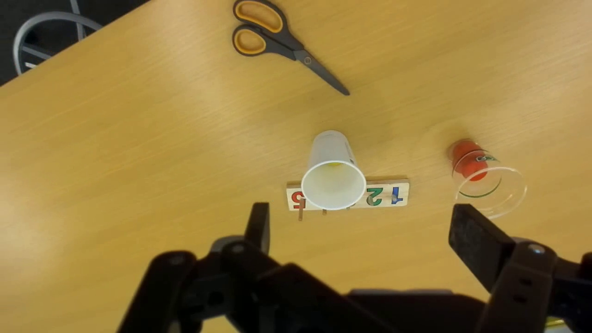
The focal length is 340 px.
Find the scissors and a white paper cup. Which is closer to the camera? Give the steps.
Scissors: at (270, 31), depth ≈ 45.3 cm
White paper cup: at (334, 179), depth ≈ 53.4 cm
Comparison: 45.3 < 53.4
Closer: scissors
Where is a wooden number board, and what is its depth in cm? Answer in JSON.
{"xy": [387, 192], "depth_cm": 60.0}
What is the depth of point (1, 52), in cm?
138.0
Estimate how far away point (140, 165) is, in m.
0.605
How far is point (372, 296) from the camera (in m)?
0.096
